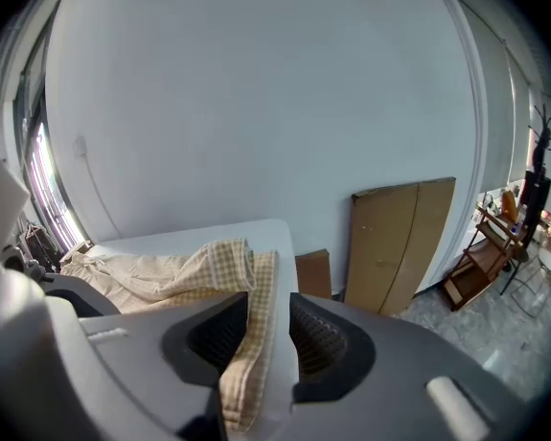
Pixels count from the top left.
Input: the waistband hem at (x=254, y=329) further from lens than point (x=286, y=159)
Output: no
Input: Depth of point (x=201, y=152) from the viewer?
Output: around 0.374 m
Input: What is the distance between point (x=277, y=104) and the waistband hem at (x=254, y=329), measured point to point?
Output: around 0.457 m
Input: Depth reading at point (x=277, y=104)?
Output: around 0.327 m
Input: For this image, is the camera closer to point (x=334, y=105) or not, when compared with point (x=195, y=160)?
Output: yes
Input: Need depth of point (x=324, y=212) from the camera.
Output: around 0.470 m
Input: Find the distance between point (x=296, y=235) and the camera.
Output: around 0.503 m
